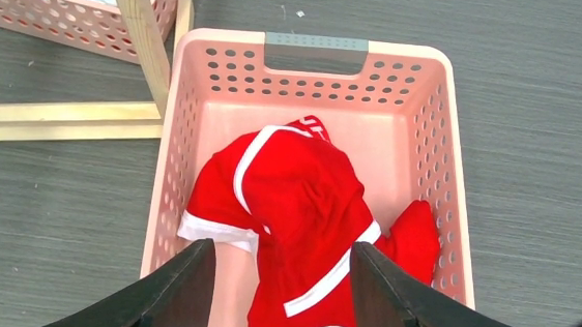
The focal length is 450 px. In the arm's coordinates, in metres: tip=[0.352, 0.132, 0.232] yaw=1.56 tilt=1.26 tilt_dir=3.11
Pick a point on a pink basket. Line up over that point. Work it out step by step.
Pink basket: at (42, 12)
Where the gripper would land: (270, 315)
Error right in the picture ≈ -0.196 m
Error up in the picture ≈ 0.247 m
Picture right, in the arm's axes = (cos(yaw), sin(yaw)) = (cos(1.56), sin(1.56)) = (0.011, 1.000)
Picture up, in the arm's axes = (-sin(yaw), cos(yaw)) = (-1.000, 0.011)
Move = error right * picture right + error up * picture up = -0.196 * (0.011, 1.000) + 0.247 * (-1.000, 0.011) = (-0.249, -0.193) m
Target = tip + move = (0.352, 0.132) + (-0.249, -0.193) = (0.103, -0.061) m
Length of the move = sqrt((-0.249)^2 + (-0.193)^2) = 0.315 m
Lined up before the move (within 0.02 m)? 0.315 >= 0.02, so no
